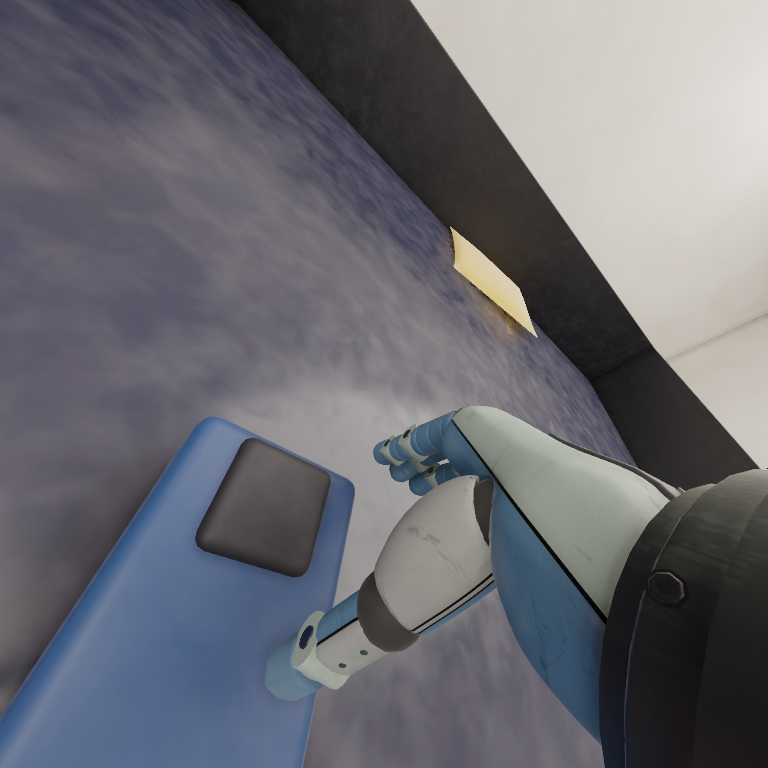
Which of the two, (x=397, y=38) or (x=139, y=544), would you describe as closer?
(x=139, y=544)

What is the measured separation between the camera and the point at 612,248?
1.856 meters

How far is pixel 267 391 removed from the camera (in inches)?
9.03

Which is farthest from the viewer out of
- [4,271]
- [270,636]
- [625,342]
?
[625,342]

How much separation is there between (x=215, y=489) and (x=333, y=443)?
0.122 m

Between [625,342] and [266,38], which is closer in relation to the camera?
[266,38]

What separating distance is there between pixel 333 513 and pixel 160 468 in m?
0.094

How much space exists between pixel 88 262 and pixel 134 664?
0.216m

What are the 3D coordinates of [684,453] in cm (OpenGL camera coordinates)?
(101.7, -23.5, -104.4)

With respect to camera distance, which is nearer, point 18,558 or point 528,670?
point 18,558

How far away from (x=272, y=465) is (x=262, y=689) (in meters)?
0.078

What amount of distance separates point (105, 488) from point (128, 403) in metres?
0.045

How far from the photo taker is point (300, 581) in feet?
0.431

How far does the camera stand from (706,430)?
1031 millimetres

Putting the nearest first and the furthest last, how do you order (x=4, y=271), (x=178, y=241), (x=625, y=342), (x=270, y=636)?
(x=270, y=636)
(x=4, y=271)
(x=178, y=241)
(x=625, y=342)

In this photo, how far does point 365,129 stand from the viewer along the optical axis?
2.879ft

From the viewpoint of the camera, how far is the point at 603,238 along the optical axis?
71.72 inches

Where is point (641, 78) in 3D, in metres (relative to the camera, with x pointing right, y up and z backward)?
(1.137, 1.349, -1.361)

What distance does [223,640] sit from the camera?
0.107 metres

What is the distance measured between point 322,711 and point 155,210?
0.351 metres

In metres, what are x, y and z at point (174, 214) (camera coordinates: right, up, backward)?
(-0.175, 0.142, -0.258)

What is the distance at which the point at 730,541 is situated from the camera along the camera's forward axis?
0.033m

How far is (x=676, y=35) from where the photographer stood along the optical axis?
126.9cm
